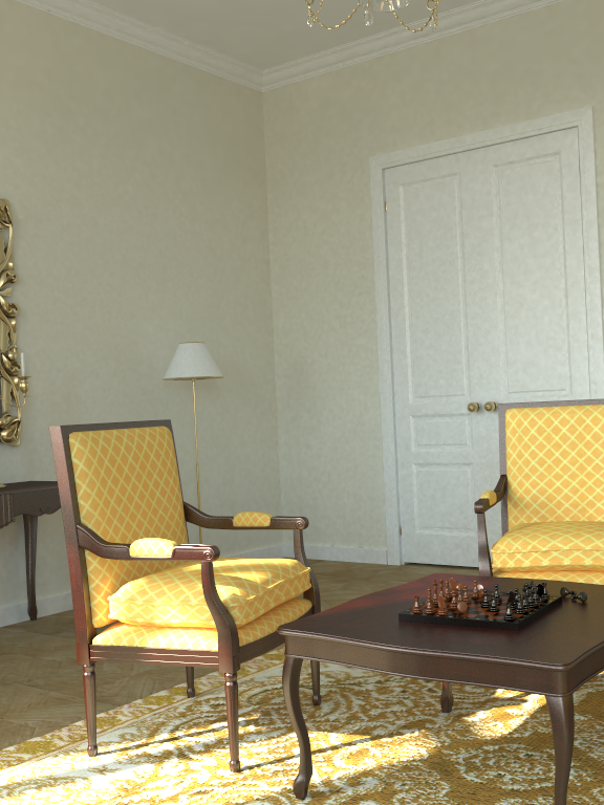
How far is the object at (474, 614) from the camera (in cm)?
269.9
